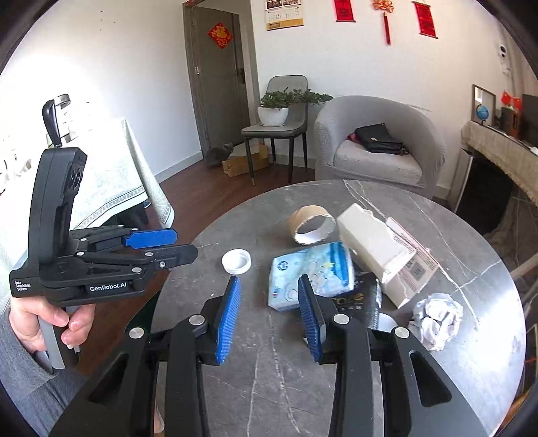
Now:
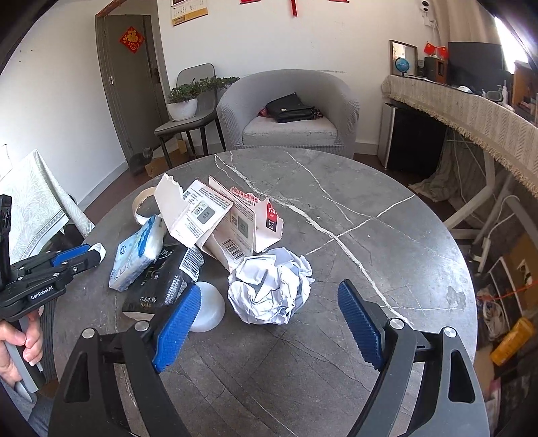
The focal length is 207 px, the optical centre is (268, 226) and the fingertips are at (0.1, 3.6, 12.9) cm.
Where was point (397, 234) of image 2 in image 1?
[491, 291]
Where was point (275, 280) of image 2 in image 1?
[451, 319]
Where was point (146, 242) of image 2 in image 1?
[348, 272]
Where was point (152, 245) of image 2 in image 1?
[352, 276]
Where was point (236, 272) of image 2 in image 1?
[425, 310]
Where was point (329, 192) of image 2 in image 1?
[450, 247]
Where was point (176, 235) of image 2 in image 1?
[385, 273]
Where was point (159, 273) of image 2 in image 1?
[361, 305]
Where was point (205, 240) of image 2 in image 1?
[391, 278]
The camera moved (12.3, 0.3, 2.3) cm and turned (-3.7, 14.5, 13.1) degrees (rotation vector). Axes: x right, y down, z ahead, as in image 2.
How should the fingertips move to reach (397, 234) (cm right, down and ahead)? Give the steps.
Same point in image 1: (491, 291)
Lens distortion: too large to triangulate
Depth ≈ 17.9 cm
Right of the camera ≈ 12.9 cm
Down from the camera ≈ 0.7 cm
From the fingertips = (right, down, depth) - fingertips = (12.9, 0.7, 17.9) - (0.1, 3.6, 12.9) = (12.8, -2.9, 5.0) cm
Would closing now pinch that exact spot? no
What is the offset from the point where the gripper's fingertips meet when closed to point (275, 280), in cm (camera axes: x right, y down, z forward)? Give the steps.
Same point in image 1: (451, 319)
Lens distortion: too large to triangulate
Depth ≈ 11.3 cm
Right of the camera = (x - centre x) · depth / focal length = (275 - 268) · 11.3 / 207 = 0.4 cm
Down from the camera = (y - centre y) · depth / focal length = (280 - 226) · 11.3 / 207 = 2.9 cm
From the fingertips = (right, down, depth) - fingertips = (0.4, 2.9, 11.3) - (0.1, 3.6, 12.9) = (0.3, -0.7, -1.6) cm
Would closing now pinch that exact spot? maybe
